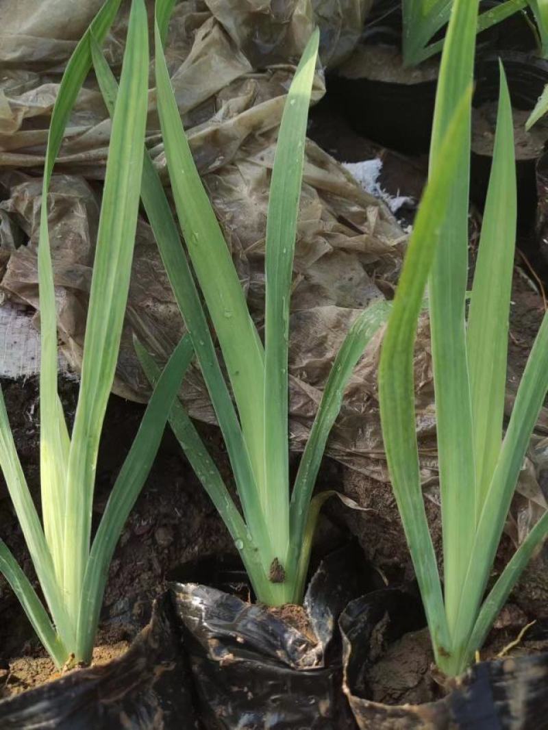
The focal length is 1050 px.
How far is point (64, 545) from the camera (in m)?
0.841
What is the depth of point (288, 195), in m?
0.851
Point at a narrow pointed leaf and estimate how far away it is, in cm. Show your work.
Location: (405, 385)
Edges: (436, 657), (466, 96)
Size in the image = √((466 − 436)² + (657 − 96)²) = 562 px
Real size ≈ 37.0 cm
Distance from the camera = focal length × real size / size in the image = 1050 × 37.0 / 562 = 69.1 cm
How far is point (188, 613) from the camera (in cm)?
86.7
